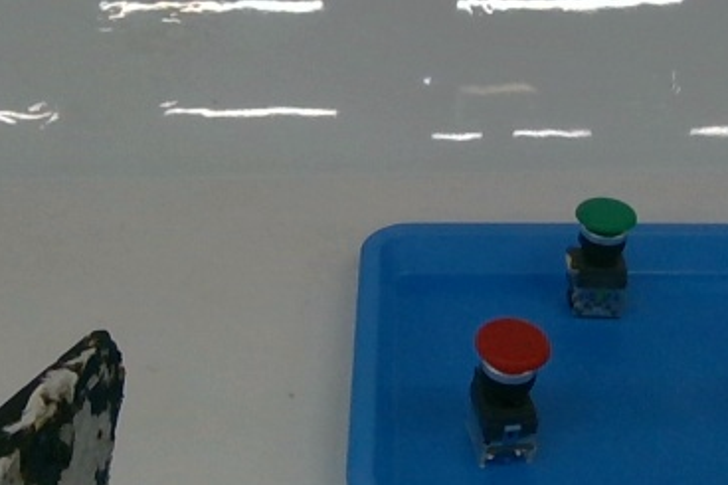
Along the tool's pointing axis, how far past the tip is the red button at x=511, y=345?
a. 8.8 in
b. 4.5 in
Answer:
a. 8.8 in
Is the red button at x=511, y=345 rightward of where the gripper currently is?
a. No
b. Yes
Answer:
b. Yes
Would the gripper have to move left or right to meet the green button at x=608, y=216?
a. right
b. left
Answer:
a. right
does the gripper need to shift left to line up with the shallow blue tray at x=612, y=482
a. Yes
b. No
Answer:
b. No
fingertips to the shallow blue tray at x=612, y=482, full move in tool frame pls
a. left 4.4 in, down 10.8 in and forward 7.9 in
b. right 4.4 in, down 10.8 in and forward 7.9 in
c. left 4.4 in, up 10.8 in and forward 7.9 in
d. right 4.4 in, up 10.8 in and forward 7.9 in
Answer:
b. right 4.4 in, down 10.8 in and forward 7.9 in
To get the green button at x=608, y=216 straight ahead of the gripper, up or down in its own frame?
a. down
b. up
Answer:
a. down
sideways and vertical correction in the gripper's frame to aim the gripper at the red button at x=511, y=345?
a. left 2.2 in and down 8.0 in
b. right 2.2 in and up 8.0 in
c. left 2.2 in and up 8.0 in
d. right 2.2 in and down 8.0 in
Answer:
d. right 2.2 in and down 8.0 in
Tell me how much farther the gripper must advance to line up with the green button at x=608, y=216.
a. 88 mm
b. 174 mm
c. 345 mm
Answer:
c. 345 mm
